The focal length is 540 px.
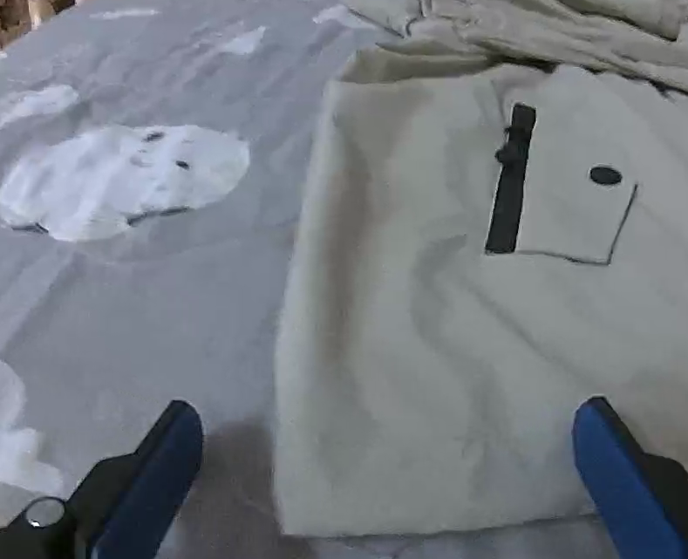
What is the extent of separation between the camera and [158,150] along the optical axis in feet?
0.756

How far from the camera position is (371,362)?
0.416 feet

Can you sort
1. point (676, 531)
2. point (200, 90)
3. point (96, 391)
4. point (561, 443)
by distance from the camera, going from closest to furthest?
1. point (676, 531)
2. point (561, 443)
3. point (96, 391)
4. point (200, 90)

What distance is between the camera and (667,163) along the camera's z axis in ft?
0.716

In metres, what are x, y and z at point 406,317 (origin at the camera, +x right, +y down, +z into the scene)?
(0.016, 0.010, 0.139)

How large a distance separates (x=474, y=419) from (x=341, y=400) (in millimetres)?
30

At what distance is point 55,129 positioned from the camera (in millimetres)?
248

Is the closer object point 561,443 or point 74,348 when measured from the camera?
point 561,443

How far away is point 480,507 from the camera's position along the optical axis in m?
0.103

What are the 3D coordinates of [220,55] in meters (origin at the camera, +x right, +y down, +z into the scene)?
(-0.086, -0.151, 0.335)

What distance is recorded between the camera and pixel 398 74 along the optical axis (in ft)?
0.889

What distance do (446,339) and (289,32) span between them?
327 mm

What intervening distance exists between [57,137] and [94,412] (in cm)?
17.6

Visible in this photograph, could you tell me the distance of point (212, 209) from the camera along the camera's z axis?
0.644ft

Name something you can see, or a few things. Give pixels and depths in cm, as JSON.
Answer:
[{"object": "black zip", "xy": [511, 184], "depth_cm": 20.4}, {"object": "grey bed sheet", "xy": [36, 310], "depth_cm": 15.2}, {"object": "hood", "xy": [559, 10], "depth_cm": 34.6}, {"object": "beige coat", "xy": [559, 310], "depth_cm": 14.5}]

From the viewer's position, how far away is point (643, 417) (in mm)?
115

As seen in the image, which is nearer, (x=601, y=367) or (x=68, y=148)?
(x=601, y=367)

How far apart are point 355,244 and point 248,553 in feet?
0.303
